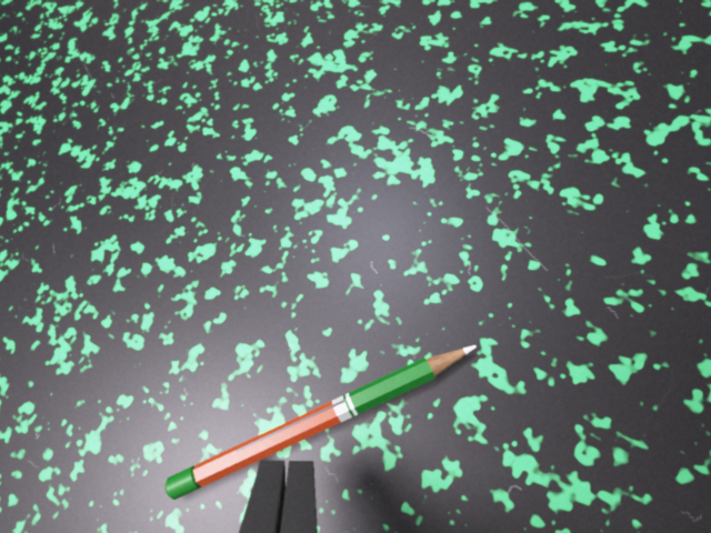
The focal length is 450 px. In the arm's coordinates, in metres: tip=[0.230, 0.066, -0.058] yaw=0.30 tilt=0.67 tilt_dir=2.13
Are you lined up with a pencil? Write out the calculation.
Pencil: at (311, 423)
Going straight down, the gripper lands at: (315, 476)
Offset right in the image ≈ 0.001 m
Offset up in the image ≈ 0.016 m
Image right, in the arm's axes = (cos(yaw), sin(yaw)) = (cos(0.30), sin(0.30)) = (0.955, 0.296)
Image up, in the arm's axes = (-sin(yaw), cos(yaw)) = (-0.296, 0.955)
Move = offset right × image right + offset up × image up = 0.001 × (0.955, 0.296) + 0.016 × (-0.296, 0.955) = (-0.004, 0.016) m
New position = tip + move = (0.230, 0.066) + (-0.004, 0.016) = (0.226, 0.082) m
Length of the move = √((-0.004)² + 0.016²) = 0.016 m
Lined up (within 0.02 m)? 0.016 < 0.02, so yes
